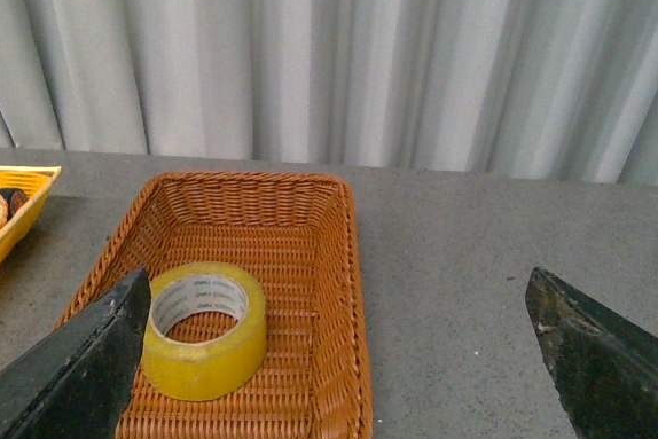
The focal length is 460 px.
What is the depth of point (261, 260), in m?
0.504
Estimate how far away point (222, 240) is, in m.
0.536
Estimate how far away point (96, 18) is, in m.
0.618
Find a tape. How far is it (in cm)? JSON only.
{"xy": [198, 369], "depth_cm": 33.8}
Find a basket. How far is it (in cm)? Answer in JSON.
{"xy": [244, 180], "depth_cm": 55.5}
